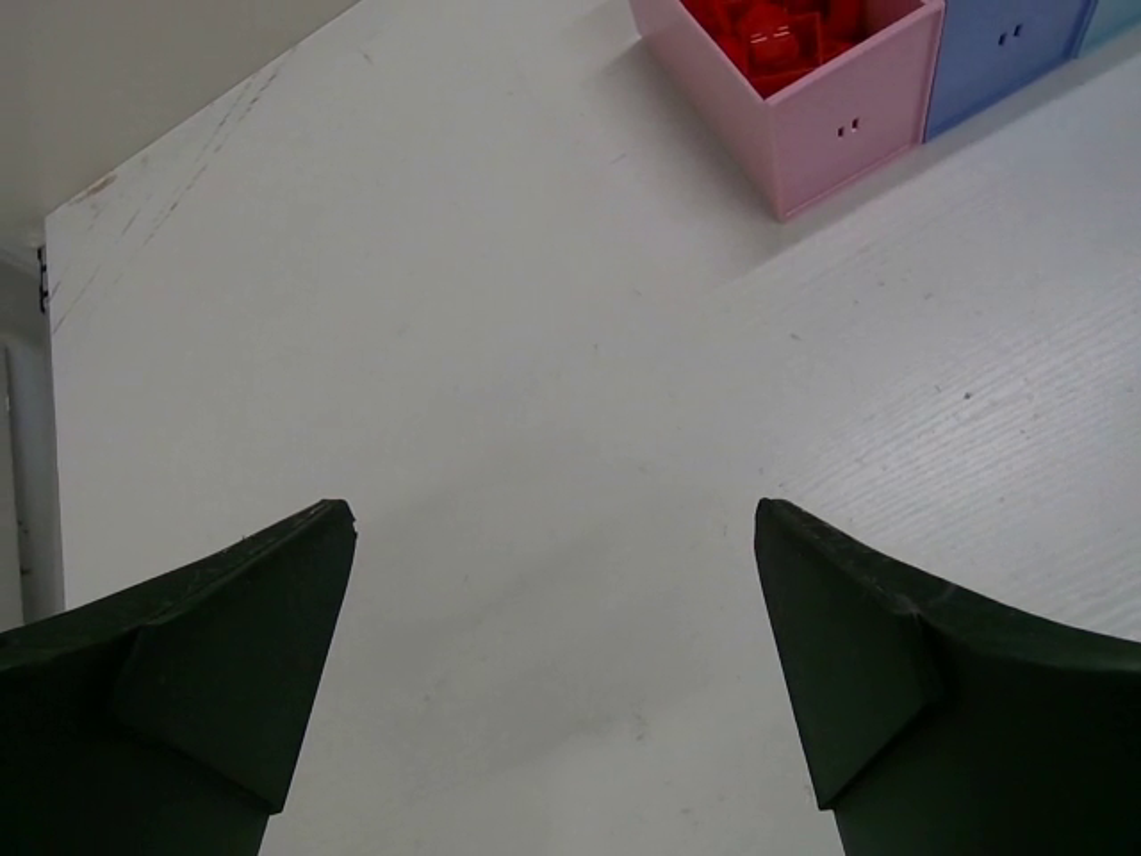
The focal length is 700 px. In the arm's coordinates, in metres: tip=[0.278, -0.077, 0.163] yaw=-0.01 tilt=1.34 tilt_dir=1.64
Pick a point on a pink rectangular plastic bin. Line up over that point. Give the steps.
Pink rectangular plastic bin: pixel (806, 141)
Going straight down, the gripper lands at: (686, 629)
Gap right in the picture ≈ 0.076 m
Gap up in the picture ≈ 0.190 m
Picture right, in the arm's axes = (cos(yaw), sin(yaw)) = (cos(-0.01), sin(-0.01)) = (1.000, -0.010)
Picture up, in the arm's axes = (-sin(yaw), cos(yaw)) = (0.010, 1.000)
Move = gap right × picture right + gap up × picture up = 0.076 × (1.000, -0.010) + 0.190 × (0.010, 1.000) = (0.078, 0.189) m
Target = tip + move = (0.278, -0.077) + (0.078, 0.189) = (0.356, 0.112) m
Distance to move = √(0.078² + 0.189²) = 0.204 m
Already lined up (within 0.02 m)? 0.204 ≥ 0.02, so no
